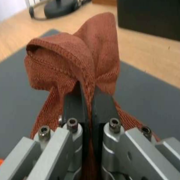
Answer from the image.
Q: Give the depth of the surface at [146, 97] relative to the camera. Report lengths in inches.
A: 10.3 in
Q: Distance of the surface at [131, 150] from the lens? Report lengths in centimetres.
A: 7.6 cm
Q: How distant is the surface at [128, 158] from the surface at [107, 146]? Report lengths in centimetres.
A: 1.4 cm
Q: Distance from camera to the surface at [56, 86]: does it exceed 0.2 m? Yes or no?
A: no
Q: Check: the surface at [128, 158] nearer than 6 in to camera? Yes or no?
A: yes
